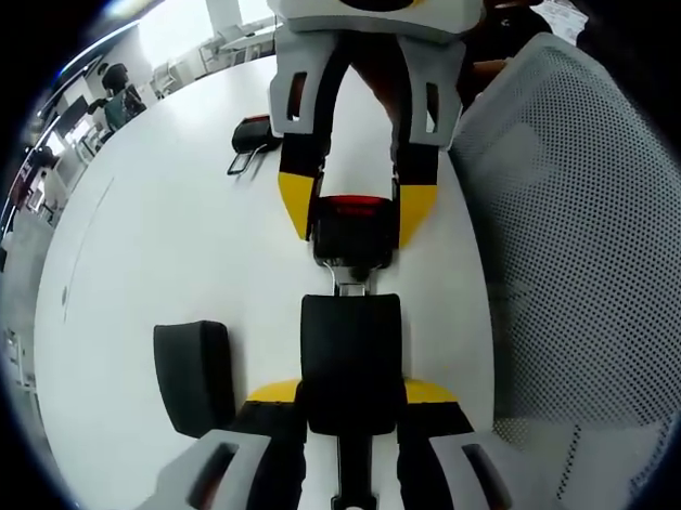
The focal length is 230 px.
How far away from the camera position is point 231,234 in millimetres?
168

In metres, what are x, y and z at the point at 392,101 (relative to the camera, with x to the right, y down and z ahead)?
(0.030, -0.096, 0.116)

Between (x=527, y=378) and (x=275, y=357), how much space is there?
167 millimetres

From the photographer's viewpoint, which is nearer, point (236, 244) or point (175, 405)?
point (175, 405)

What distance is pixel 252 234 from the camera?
166 millimetres

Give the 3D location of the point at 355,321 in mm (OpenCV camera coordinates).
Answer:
(7, 32, 106)

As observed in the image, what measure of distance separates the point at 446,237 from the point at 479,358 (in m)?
0.088

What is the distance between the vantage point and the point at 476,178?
0.559 feet

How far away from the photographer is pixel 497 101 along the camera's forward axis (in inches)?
5.15

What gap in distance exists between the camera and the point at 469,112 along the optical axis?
171 mm

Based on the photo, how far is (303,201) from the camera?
128 mm

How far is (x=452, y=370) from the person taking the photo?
114 millimetres

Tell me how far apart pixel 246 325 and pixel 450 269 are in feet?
0.463

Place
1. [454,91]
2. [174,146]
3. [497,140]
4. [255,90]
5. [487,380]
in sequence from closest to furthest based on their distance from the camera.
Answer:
[454,91], [487,380], [497,140], [174,146], [255,90]

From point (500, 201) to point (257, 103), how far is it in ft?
1.090

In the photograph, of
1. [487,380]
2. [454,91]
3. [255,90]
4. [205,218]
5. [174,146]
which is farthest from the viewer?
[255,90]

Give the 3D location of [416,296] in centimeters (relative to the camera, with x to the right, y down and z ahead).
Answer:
(4.8, 2.6, 13.7)

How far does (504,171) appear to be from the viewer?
13.6cm

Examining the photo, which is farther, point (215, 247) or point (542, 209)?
point (215, 247)

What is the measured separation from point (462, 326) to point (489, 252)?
2.57 inches

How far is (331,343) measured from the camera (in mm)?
103

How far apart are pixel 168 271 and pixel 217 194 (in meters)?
0.084

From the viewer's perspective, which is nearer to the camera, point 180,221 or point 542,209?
point 542,209
